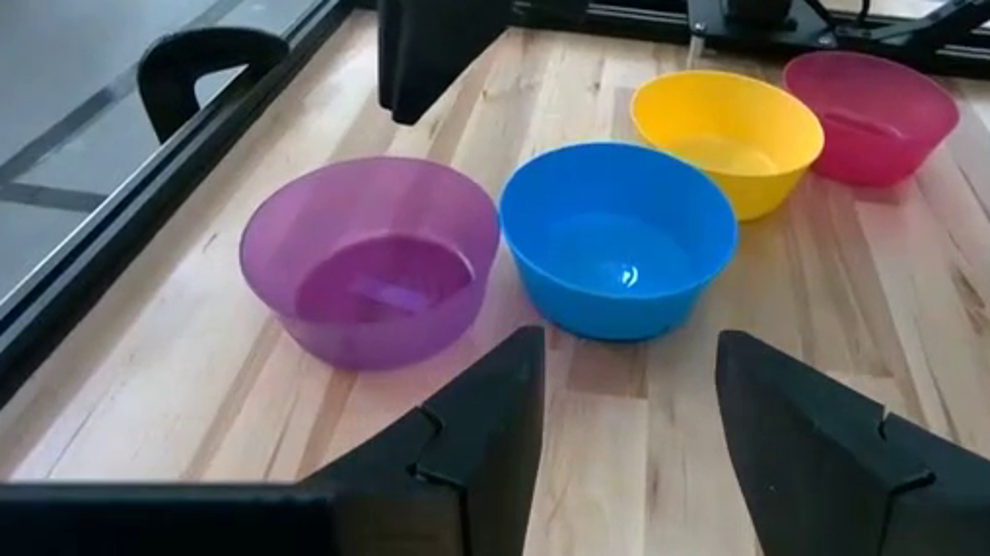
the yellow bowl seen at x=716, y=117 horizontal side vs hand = Right
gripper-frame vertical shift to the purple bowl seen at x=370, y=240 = 56 mm down
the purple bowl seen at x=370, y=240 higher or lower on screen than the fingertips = Higher
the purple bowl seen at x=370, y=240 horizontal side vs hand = Left
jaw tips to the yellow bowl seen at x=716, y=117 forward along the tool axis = 359 mm
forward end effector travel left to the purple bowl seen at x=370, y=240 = 241 mm
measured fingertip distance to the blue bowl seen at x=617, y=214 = 270 mm
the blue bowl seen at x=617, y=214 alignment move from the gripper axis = 11 mm right, 48 mm down
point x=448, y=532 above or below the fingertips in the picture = Below
